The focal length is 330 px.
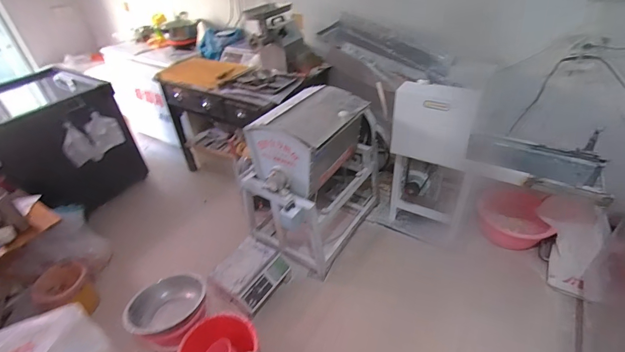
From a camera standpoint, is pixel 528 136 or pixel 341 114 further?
pixel 528 136

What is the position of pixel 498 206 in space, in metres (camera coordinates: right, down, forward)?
(1.145, 0.188, 2.008)

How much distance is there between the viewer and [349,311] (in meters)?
1.722

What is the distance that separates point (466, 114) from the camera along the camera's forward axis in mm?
1759

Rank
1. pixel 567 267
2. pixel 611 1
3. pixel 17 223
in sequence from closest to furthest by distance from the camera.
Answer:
pixel 611 1 → pixel 17 223 → pixel 567 267

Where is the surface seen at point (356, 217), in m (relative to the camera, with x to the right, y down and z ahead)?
(0.296, 0.279, 2.164)

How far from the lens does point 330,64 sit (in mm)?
2353

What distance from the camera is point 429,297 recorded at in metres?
1.867

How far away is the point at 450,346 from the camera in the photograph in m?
1.620

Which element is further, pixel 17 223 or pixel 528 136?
pixel 528 136

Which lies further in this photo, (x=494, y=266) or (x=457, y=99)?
(x=494, y=266)

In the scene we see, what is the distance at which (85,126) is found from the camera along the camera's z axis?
86.16 inches

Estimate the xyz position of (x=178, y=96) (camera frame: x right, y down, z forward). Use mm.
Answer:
(-1015, -598, 2458)

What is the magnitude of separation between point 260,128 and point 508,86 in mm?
1336

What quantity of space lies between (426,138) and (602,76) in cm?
82.7

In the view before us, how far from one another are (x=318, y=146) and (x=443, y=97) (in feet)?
2.476

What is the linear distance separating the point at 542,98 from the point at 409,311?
1.330m

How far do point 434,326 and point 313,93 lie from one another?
1.420m

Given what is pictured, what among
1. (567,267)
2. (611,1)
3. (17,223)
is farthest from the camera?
(567,267)

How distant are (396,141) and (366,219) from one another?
614 millimetres

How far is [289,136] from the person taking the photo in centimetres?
146.1

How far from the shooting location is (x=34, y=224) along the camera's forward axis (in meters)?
1.662

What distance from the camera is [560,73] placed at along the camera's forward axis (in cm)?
162.0
